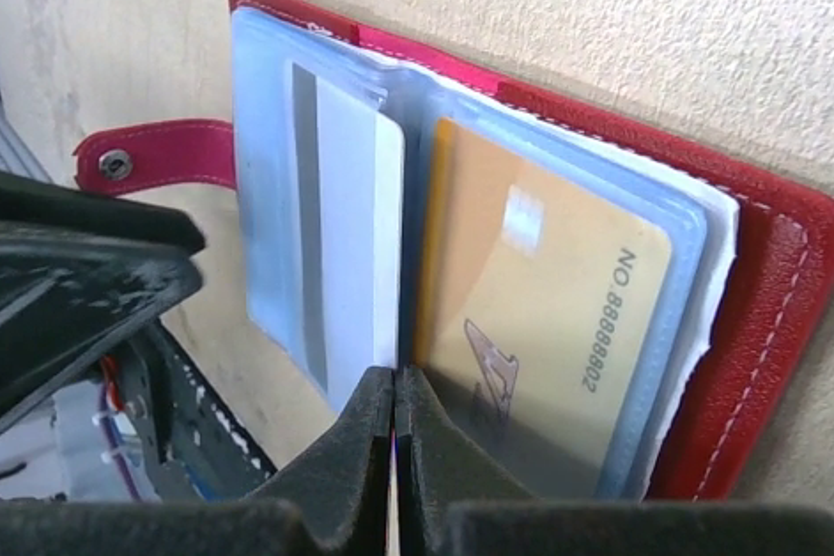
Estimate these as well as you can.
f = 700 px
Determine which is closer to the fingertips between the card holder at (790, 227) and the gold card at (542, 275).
The gold card is the closer one.
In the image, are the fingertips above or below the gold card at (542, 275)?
In the image, the fingertips are below the gold card at (542, 275).
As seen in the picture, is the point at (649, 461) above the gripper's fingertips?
No.
